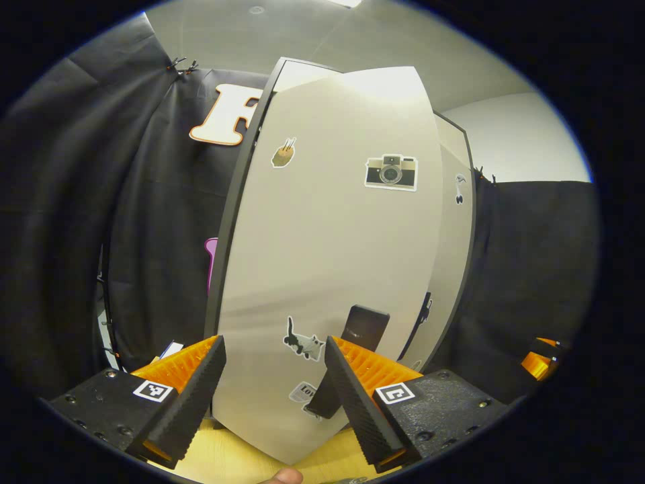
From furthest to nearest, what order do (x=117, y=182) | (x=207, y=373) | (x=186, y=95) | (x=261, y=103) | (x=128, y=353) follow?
(x=186, y=95) > (x=128, y=353) > (x=117, y=182) > (x=261, y=103) > (x=207, y=373)

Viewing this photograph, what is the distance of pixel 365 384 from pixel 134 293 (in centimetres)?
73.7

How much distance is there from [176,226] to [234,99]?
559 mm

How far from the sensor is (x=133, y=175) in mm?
435

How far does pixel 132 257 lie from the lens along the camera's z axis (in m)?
0.467

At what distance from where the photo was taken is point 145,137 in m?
0.438

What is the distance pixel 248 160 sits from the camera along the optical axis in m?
0.298

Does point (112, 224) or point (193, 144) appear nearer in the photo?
point (112, 224)

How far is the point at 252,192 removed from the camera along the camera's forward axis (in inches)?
11.35

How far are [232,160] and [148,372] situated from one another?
679 mm

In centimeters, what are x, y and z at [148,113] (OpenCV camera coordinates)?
(-54.0, -50.8, 40.7)

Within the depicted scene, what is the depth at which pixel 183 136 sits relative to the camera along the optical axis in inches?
20.48

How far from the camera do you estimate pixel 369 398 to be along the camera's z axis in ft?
0.220

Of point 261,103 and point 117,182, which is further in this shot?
point 117,182

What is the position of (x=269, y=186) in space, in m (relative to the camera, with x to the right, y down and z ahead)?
(-0.067, -0.084, 0.269)

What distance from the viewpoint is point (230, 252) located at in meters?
0.295

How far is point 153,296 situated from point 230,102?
32.08 inches

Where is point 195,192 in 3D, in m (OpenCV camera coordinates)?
(-0.387, -0.180, 0.565)

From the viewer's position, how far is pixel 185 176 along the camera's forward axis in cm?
54.4

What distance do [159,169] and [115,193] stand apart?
17.1 centimetres

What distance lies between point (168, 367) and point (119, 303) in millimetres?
681

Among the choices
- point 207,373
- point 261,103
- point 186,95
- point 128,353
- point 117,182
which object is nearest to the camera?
point 207,373

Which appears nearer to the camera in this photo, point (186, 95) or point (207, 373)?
point (207, 373)
